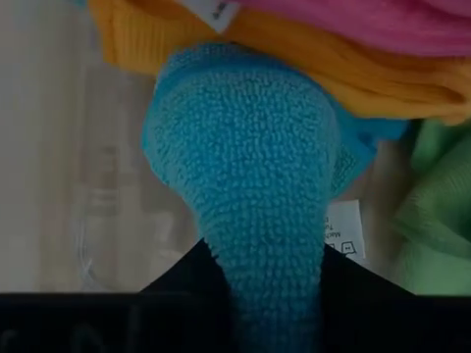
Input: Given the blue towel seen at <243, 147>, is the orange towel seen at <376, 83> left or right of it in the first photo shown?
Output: Right
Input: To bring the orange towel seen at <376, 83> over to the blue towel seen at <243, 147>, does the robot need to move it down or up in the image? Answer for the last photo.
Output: Down
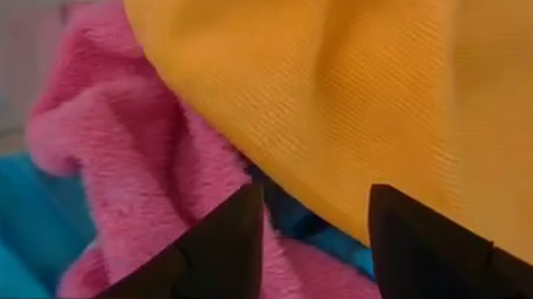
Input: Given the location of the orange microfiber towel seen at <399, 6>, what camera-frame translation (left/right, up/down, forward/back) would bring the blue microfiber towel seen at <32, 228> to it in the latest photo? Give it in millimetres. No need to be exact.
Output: Right by 143 mm, up by 83 mm, back by 35 mm
